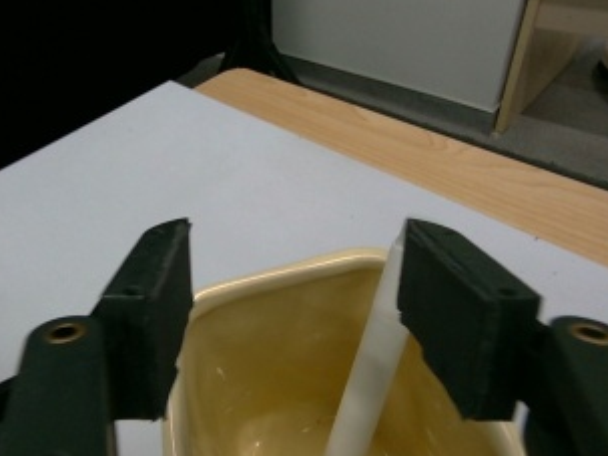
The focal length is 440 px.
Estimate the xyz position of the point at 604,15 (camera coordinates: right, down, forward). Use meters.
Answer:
(0.690, -0.493, 1.074)

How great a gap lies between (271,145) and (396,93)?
1.264 metres

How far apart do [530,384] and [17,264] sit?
0.339m

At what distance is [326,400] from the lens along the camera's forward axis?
0.615 feet

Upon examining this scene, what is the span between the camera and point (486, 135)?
142.9 cm

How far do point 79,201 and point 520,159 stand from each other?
1306mm

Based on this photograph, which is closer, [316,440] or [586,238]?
[316,440]

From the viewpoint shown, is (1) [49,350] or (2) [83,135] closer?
(1) [49,350]

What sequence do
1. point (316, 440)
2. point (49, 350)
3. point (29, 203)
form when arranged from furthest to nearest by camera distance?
1. point (29, 203)
2. point (316, 440)
3. point (49, 350)

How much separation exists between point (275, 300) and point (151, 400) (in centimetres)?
7.6

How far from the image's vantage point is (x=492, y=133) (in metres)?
1.421

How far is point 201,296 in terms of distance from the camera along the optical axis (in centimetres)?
13.5

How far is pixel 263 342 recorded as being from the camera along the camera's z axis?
0.157 metres

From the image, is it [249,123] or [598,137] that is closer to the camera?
[249,123]

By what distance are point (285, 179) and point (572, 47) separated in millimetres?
1642

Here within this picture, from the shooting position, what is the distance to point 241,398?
6.67 inches

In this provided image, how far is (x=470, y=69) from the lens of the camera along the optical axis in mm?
1328

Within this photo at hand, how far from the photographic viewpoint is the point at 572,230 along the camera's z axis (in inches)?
12.51

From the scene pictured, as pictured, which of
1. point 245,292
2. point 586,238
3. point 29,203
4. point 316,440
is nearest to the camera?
point 245,292

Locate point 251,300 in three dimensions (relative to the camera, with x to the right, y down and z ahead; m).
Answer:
(-0.017, 0.024, 0.143)

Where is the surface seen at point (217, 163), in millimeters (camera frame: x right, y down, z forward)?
(-75, -56, 372)

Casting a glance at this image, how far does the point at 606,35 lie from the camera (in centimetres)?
109.2

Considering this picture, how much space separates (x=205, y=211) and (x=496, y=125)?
128.9 centimetres
